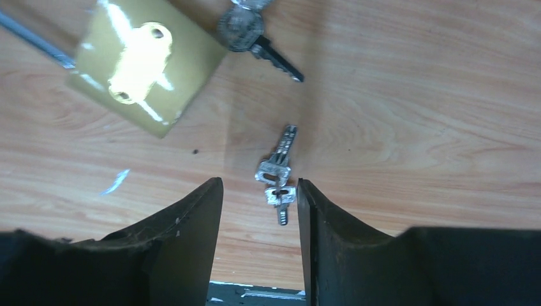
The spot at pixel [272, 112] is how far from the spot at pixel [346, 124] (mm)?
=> Estimated: 39mm.
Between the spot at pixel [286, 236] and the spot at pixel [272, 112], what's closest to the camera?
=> I'd say the spot at pixel [272, 112].
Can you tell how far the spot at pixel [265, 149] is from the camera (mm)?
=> Maybe 152mm.
